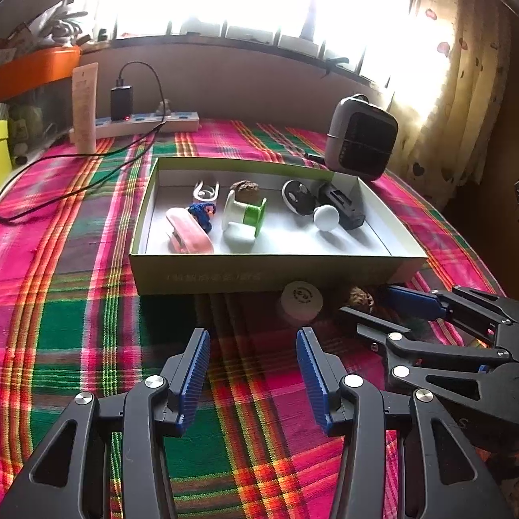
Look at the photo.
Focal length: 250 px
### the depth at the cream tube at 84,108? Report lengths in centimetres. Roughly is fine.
approx. 23 centimetres

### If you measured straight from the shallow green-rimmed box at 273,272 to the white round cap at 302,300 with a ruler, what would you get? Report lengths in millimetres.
approx. 25 millimetres

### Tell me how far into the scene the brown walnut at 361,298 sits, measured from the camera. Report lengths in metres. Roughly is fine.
approx. 0.15 metres

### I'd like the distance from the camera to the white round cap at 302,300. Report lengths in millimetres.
approx. 149 millimetres

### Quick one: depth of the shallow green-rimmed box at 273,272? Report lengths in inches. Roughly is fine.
approx. 6 inches

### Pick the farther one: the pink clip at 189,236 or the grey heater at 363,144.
the grey heater

